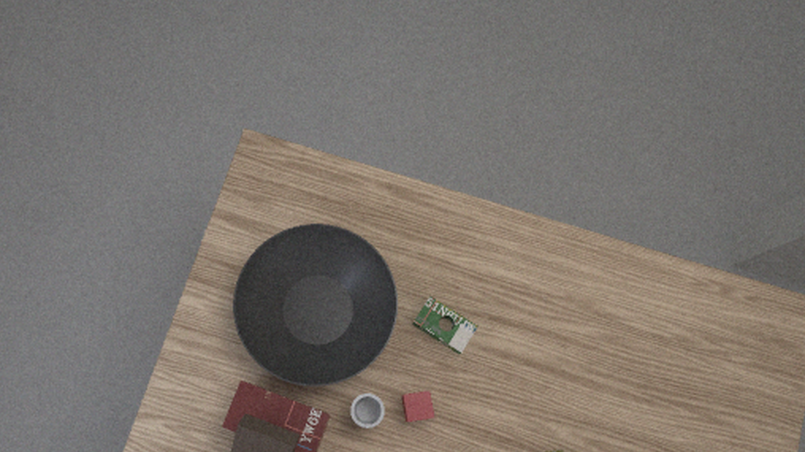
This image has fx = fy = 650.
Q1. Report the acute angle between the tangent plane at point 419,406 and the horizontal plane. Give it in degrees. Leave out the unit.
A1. 0

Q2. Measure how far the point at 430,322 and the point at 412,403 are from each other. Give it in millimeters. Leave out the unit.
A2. 126

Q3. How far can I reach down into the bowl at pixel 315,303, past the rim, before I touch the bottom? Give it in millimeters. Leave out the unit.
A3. 60

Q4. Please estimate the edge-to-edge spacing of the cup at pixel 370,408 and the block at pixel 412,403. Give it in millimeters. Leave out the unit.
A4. 32

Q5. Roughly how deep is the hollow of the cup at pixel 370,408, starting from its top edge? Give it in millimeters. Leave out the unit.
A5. 48

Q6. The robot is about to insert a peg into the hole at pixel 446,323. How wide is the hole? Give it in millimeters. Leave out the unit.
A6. 24

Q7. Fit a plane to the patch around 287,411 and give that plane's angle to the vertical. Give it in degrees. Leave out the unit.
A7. 90

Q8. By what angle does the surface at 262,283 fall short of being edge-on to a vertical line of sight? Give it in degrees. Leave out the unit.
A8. 48

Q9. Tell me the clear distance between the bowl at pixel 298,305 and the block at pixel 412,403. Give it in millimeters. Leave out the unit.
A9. 69

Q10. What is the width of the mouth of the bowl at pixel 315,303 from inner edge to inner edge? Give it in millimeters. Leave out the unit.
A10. 237

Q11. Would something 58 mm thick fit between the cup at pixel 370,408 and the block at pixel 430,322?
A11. yes

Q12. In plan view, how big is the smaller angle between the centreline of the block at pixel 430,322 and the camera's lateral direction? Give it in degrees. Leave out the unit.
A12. 32

